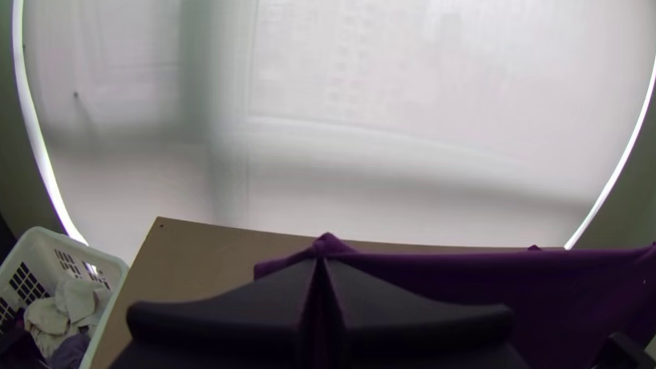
The spot at <506, 220> lies at roughly 70cm from the camera.
Checking the spot at <241, 133> against the spot at <267, 64>, the one with less depth is the spot at <267, 64>.
From where the picture was taken, the spot at <104, 302> is about 40cm away.
The range from the camera to the spot at <119, 114> is 44cm.
The camera sees the spot at <217, 48> at a depth of 40cm.
The spot at <102, 47> is at a depth of 35cm.
